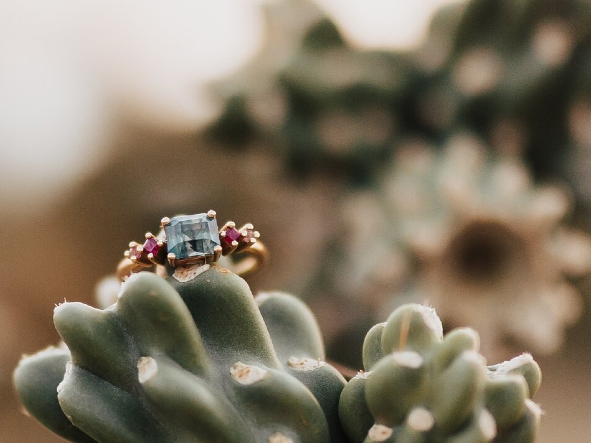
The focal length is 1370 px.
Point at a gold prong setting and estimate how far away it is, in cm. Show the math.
Pixel: (195, 246)
Edges: (124, 253), (260, 241)
Apparent size = √((260 − 124)² + (253 − 241)²) = 137 px
Actual size ≈ 2.0 cm
Depth = focal length × actual size ÷ apparent size = 1370 × 2.0 ÷ 137 = 20.0 cm
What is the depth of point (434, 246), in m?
0.303
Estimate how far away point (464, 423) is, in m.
0.173
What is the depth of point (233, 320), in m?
0.193
